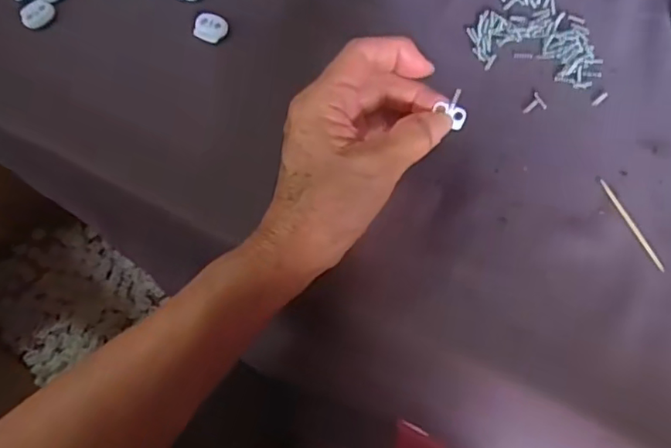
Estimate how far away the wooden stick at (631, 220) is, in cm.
33.1
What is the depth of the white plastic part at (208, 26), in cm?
38.6
